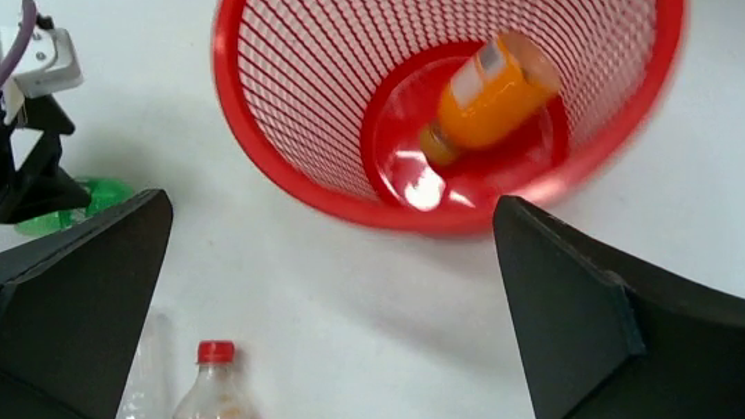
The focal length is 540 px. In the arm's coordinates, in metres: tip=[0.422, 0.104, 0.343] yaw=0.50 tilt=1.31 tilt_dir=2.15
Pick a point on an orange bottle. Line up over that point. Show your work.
Orange bottle: pixel (506, 83)
Spot straight below the gripper: (460, 325)
Gap right in the picture ~ 0.054 m
Gap up in the picture ~ 0.135 m
Picture right, in the arm's axes = (cos(yaw), sin(yaw)) = (cos(0.50), sin(0.50)) = (0.878, 0.479)
Picture up, in the arm's axes = (-sin(yaw), cos(yaw)) = (-0.479, 0.878)
Move = gap right * picture right + gap up * picture up = 0.054 * (0.878, 0.479) + 0.135 * (-0.479, 0.878) = (-0.017, 0.144) m
Goal = tip + move = (0.422, 0.104) + (-0.017, 0.144) = (0.405, 0.248) m
Distance to move = sqrt((-0.017)**2 + 0.144**2) = 0.145 m
Lined up already (within 0.02 m)? 0.145 >= 0.02, so no
